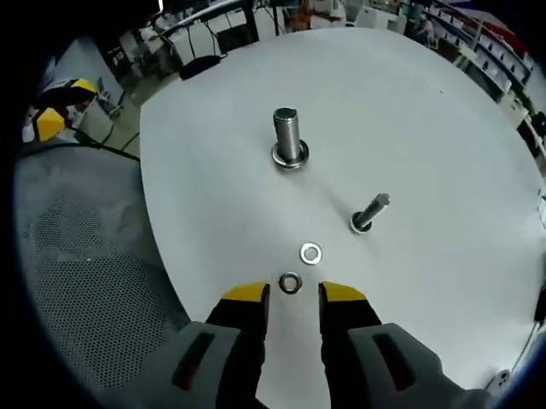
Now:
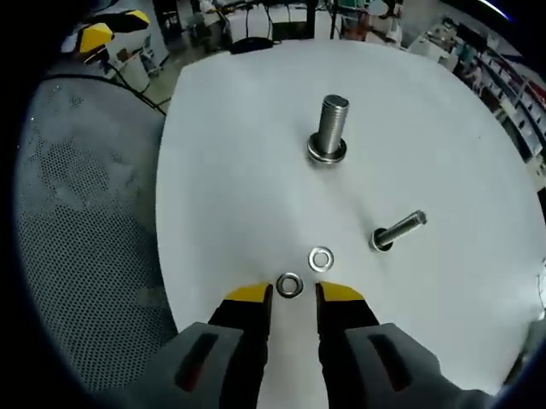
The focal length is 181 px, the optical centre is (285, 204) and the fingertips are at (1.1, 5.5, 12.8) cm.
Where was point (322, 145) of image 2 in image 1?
[286, 153]
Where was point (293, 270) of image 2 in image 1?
[290, 269]
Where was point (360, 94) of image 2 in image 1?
[313, 87]
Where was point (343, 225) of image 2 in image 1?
[322, 218]
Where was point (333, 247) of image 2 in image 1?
[319, 240]
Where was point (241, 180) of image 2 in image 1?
[223, 203]
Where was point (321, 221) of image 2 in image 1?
[302, 220]
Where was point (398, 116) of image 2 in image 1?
[354, 97]
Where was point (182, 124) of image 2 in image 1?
[156, 166]
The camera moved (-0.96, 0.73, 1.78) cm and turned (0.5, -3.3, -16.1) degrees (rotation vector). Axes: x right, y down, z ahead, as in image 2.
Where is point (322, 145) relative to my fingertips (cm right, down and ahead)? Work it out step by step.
Match in image 1: (286, 153)
Lens distortion: too large to triangulate
Depth ≈ 14.5 cm
Right of the camera ≈ 3.2 cm
Down from the camera ≈ -5.1 cm
Offset = (right, down, depth) - fingertips = (3.2, -5.1, 14.5) - (1.1, 5.5, 12.8) = (2.1, -10.6, 1.7) cm
Between the fingers? no
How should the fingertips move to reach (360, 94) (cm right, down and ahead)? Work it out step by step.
Match in image 1: (313, 87)
Lens distortion: too large to triangulate
Depth ≈ 22.3 cm
Right of the camera ≈ 11.6 cm
Down from the camera ≈ -17.1 cm
Offset = (right, down, depth) - fingertips = (11.6, -17.1, 22.3) - (1.1, 5.5, 12.8) = (10.5, -22.6, 9.5) cm
Between the fingers? no
